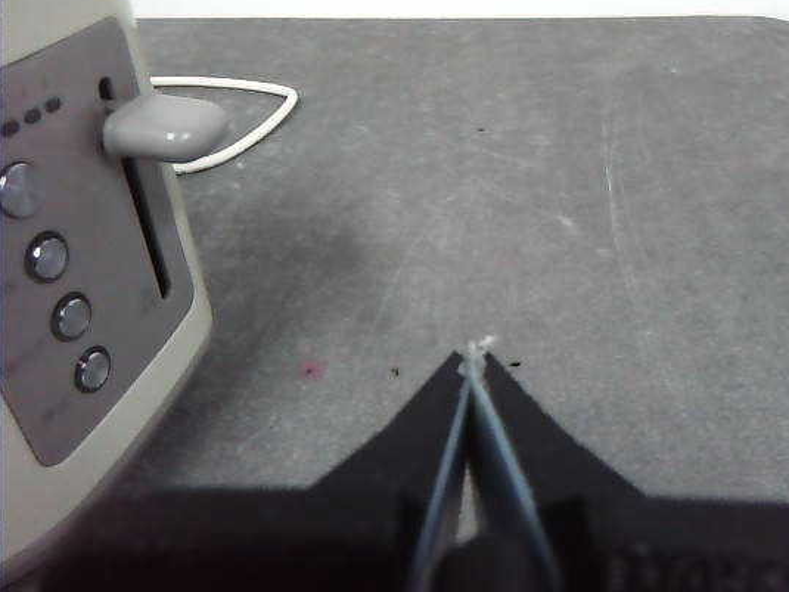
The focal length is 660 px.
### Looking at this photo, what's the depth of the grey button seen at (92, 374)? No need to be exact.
Close to 20 cm.

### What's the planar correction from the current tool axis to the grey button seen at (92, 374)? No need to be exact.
Go 12 cm left and 4 cm down.

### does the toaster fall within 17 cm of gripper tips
yes

